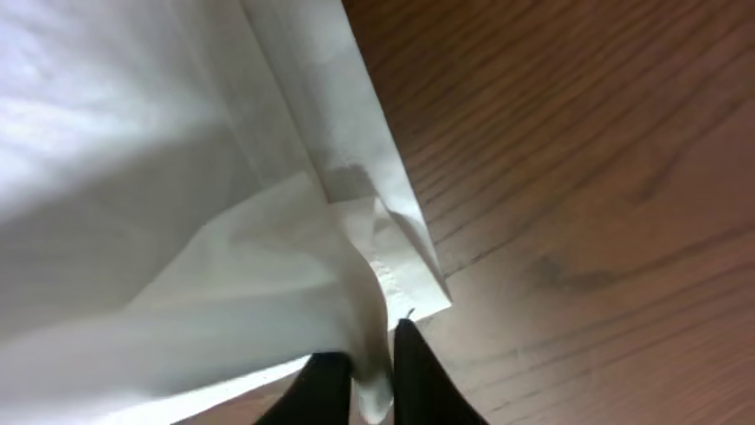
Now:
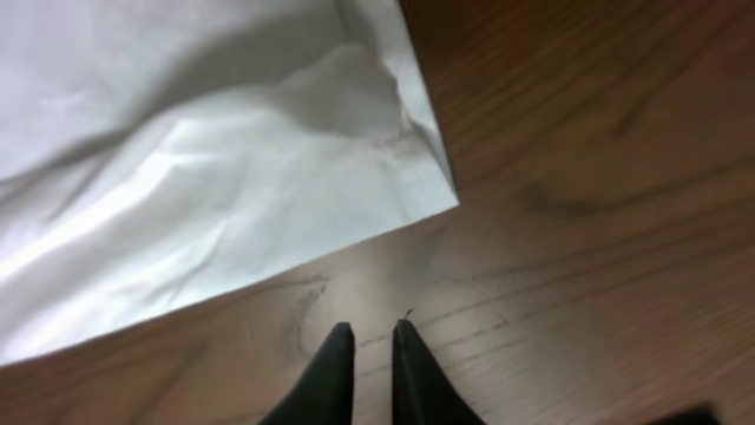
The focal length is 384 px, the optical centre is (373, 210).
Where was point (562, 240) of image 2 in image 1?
[572, 315]
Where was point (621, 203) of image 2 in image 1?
[641, 269]
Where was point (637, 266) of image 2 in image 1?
[653, 330]
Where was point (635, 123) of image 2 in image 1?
[664, 180]
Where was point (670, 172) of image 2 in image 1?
[698, 231]
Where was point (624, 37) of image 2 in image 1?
[661, 78]
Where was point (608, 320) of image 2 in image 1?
[618, 386]
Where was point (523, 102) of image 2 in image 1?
[532, 166]
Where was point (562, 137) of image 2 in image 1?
[578, 204]
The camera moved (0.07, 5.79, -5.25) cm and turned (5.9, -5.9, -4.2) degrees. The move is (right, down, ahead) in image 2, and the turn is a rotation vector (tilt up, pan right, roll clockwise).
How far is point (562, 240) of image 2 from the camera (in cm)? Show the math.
Match in image 1: (572, 315)
Lens distortion: small
Without the rotation = (572, 315) rotated by (-5.9, 5.9, 4.2) degrees = (623, 385)
Parallax in y = 385 − 240 = 145 px
Pixels from centre = 385 − 210 = 175 px
Depth = (focal length × move down − pixels from centre × move ahead) / parallax = (384 × 5.79 − 175 × (-5.25)) / 145 = (2223.36 − (-918.75)) / 145 = 3142.11 / 145 = 21.7 cm
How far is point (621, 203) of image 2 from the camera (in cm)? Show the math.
Match in image 1: (641, 269)
Lens distortion: small
Without the rotation = (641, 269) rotated by (-5.9, 5.9, 4.2) degrees = (705, 341)
Parallax in y = 341 − 203 = 138 px
Pixels from centre = 341 − 210 = 131 px
Depth = (focal length × move down − pixels from centre × move ahead) / parallax = (384 × 5.79 − 131 × (-5.25)) / 138 = (2223.36 − (-687.75)) / 138 = 2911.11 / 138 = 21.1 cm
